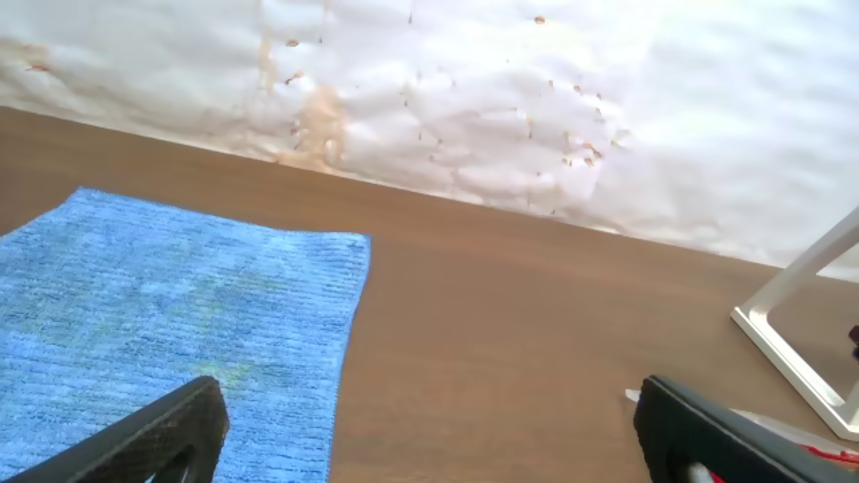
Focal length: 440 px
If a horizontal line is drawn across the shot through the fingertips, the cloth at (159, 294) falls above it.
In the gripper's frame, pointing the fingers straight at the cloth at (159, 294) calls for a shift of 8.5 inches to the left and 4.4 inches down.
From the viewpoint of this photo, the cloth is 13.3 inches away.
